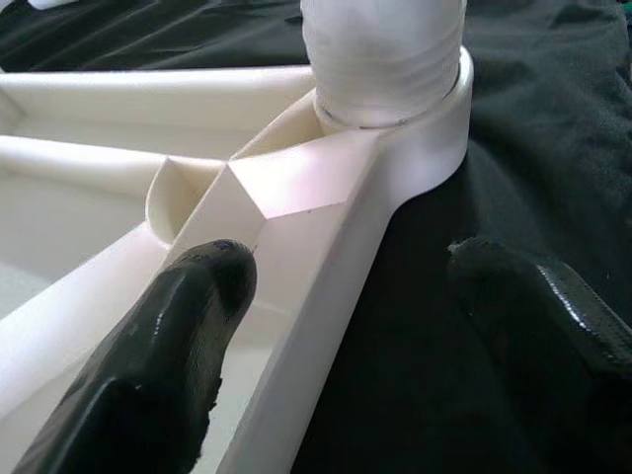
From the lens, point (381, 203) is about 14.0 cm away.
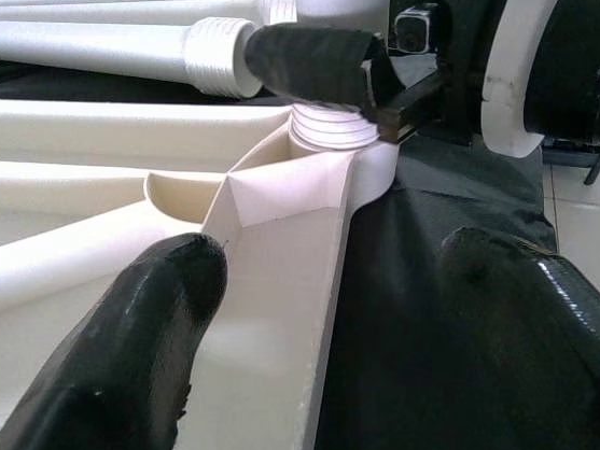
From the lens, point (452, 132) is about 13.5 cm away.
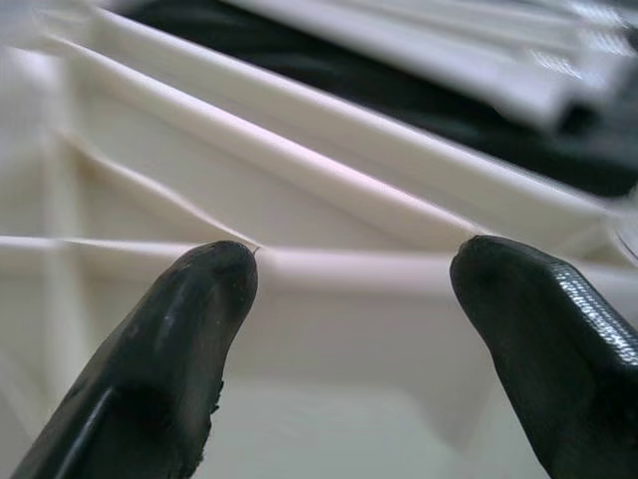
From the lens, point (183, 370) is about 6.1 cm away.
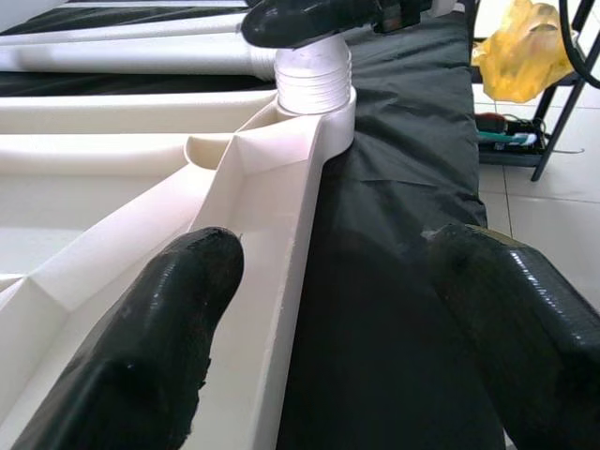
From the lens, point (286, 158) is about 23.2 cm away.
